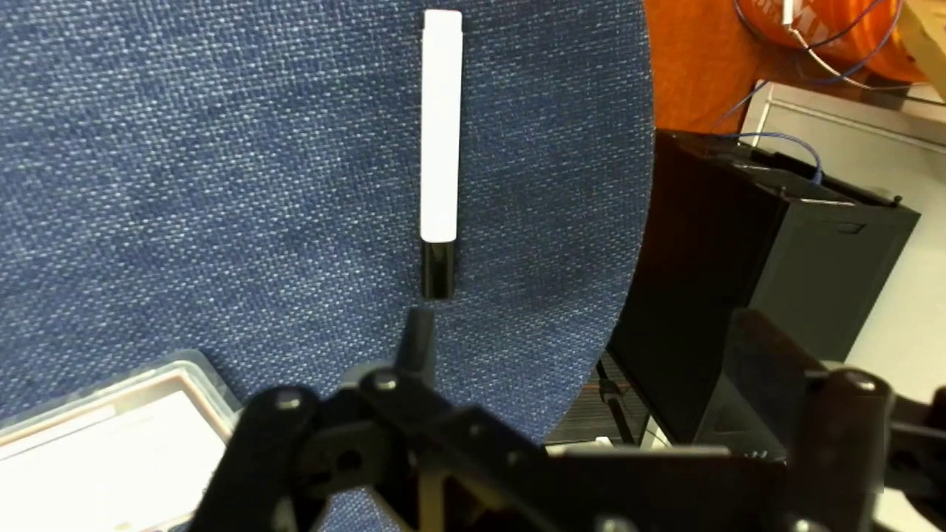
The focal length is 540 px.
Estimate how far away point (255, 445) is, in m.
0.094
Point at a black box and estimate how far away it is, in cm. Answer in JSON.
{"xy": [821, 267], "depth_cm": 73.2}
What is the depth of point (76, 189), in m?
0.241
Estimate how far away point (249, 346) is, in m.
0.292
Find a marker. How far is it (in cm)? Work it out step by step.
Position in the image: (442, 126)
Edge pixels: (421, 154), (460, 155)
Apparent span = sqrt((460 - 421)^2 + (155 - 154)^2) = 39 px
Actual span: about 1.9 cm
Distance from the camera = focal length * actual span / apparent span = 540 * 1.9 / 39 = 26.3 cm
